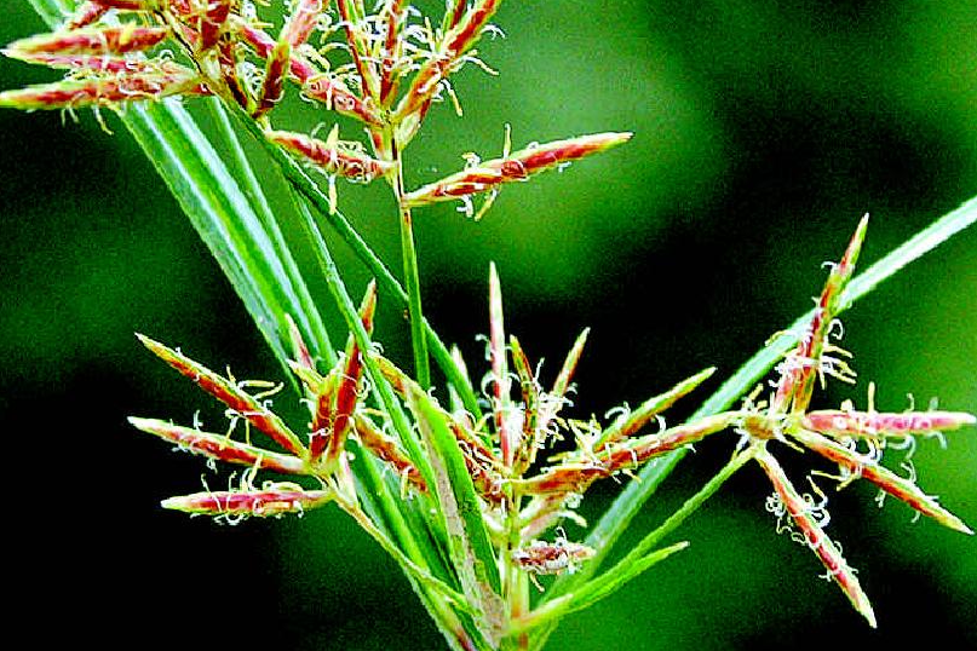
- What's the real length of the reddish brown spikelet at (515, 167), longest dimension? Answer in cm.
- 1.7 centimetres
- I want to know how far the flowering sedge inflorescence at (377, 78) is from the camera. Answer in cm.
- 19.1 centimetres
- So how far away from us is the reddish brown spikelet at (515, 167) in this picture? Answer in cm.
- 19.2 centimetres
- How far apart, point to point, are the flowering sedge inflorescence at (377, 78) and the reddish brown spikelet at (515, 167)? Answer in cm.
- 1.2 centimetres
